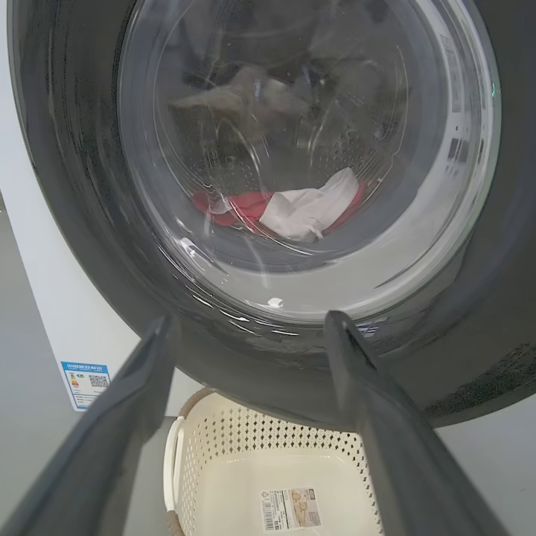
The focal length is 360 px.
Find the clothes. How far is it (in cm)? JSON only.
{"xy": [294, 212], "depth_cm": 46.3}
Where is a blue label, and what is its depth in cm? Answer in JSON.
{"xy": [86, 383], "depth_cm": 53.2}
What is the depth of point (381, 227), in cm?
40.6
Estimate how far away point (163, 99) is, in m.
0.351
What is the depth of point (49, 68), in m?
0.288
